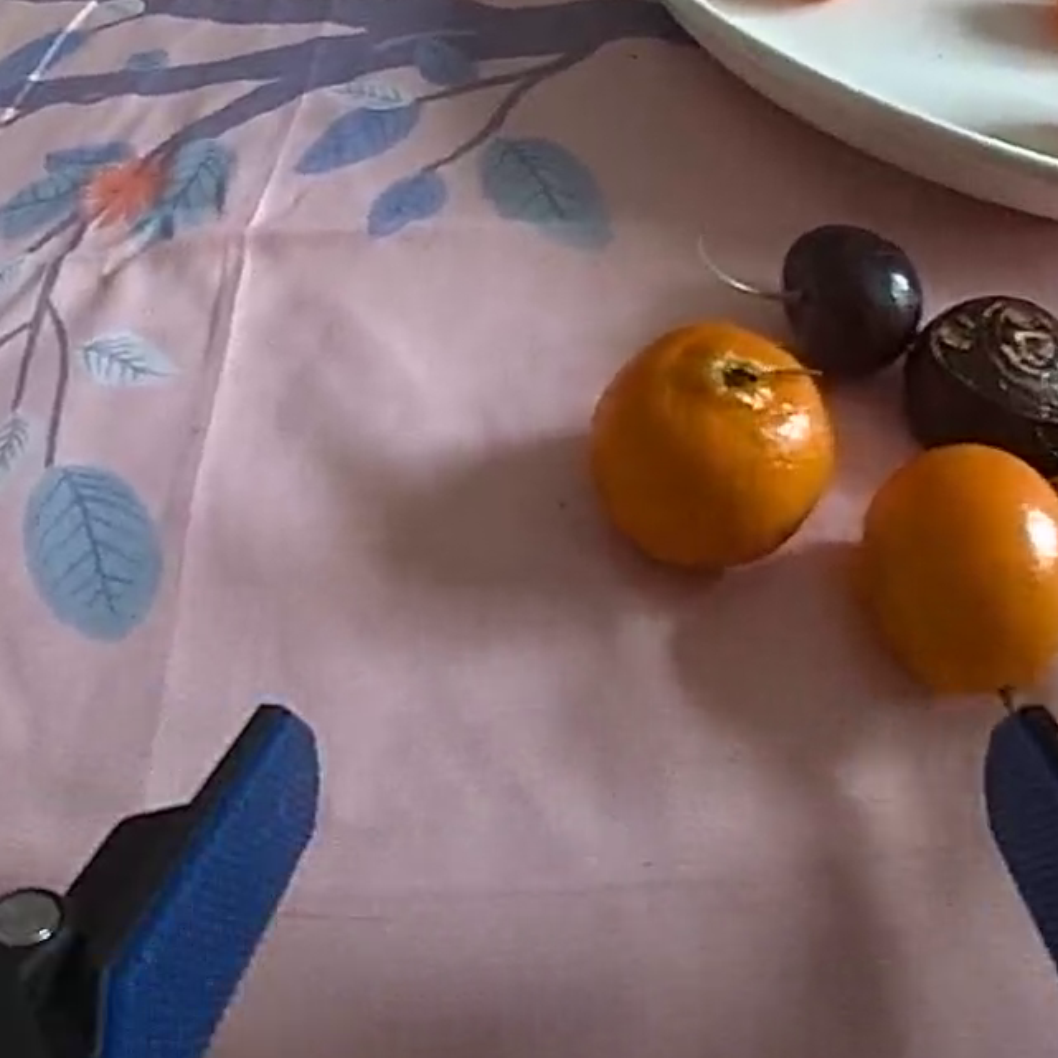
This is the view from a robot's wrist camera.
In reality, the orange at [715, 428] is 4.0 centimeters wide.
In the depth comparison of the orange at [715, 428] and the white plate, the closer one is the orange.
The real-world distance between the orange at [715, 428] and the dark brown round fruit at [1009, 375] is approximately 6.1 centimeters.
